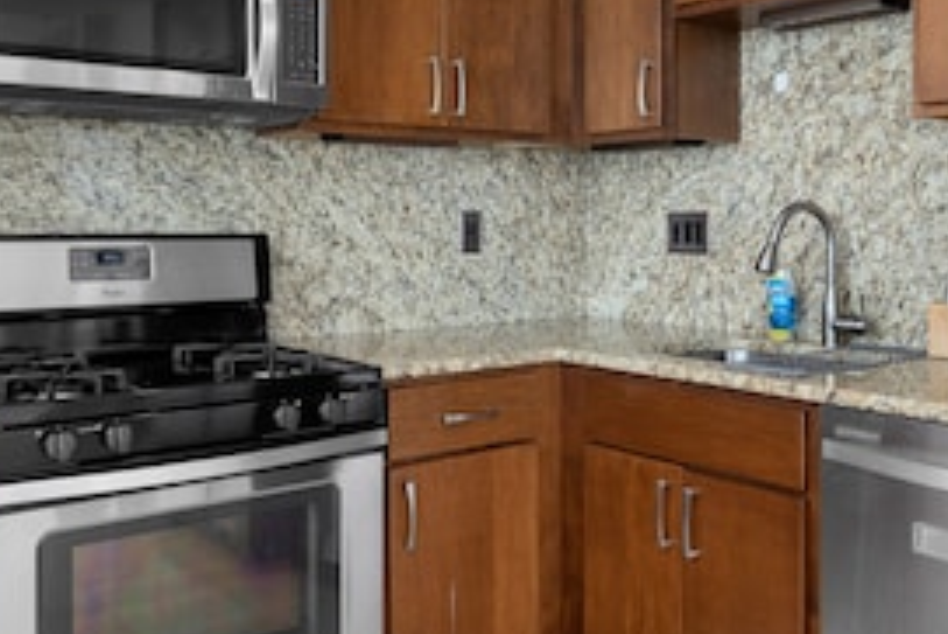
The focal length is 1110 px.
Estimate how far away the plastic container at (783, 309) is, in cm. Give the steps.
Opposite edges: (779, 269), (784, 341)
Real size ≈ 19.0 cm
Size in pixels = √((784 − 779)² + (341 − 269)²) = 72 px
Depth = focal length × real size / size in pixels = 1110 × 19.0 / 72 = 292.9 cm
